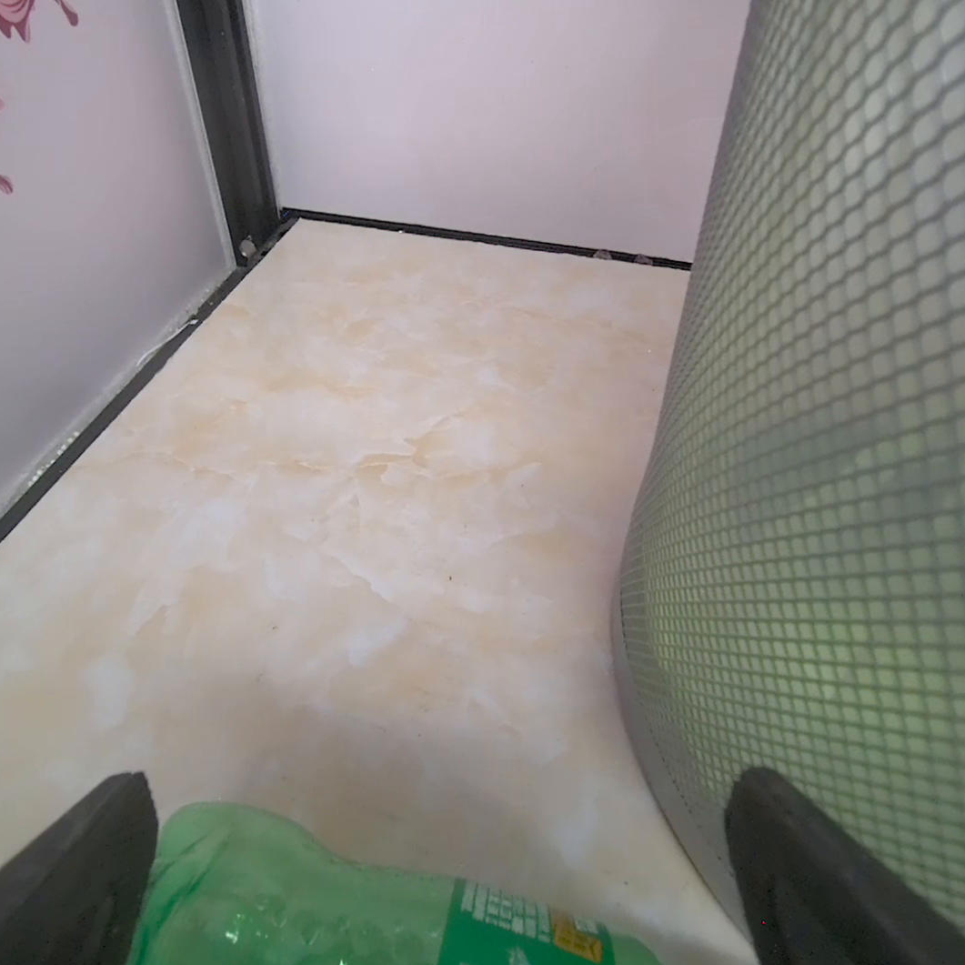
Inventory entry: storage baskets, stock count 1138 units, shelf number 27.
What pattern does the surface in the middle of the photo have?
It has a cream and beige marble-like pattern with irregular veins.
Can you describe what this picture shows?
A green plastic bottle lies between dark gripper fingers on a marbled surface, next to a large container with a mesh-like grid side and pale panels behind.
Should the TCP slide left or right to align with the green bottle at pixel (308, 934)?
left
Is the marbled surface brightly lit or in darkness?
Brightly lit
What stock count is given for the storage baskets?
1138 units
